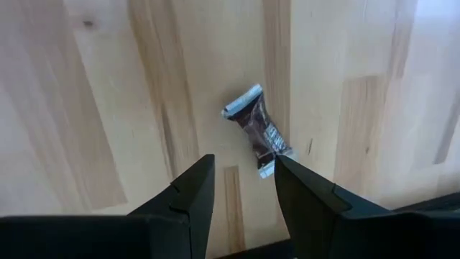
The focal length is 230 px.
### How far is it from the fingertips to the dark brown candy at (256,132)?
about 0.055 m

